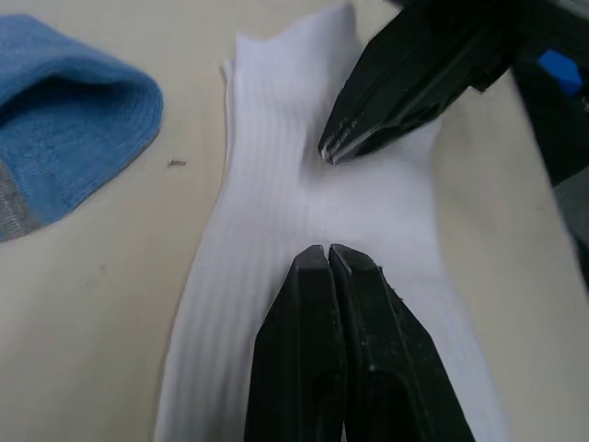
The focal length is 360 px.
Measured from the camera, the surface at (123, 349) is 90 mm away.
Between the surface at (213, 315) and the surface at (173, 218), the greater distance from the camera belongs to the surface at (173, 218).
By my estimate, the surface at (65, 241) is 106 mm from the camera.
distance from the surface at (123, 349) to the surface at (162, 286) is roughly 18 mm
The depth of the surface at (162, 286) is 100 mm.
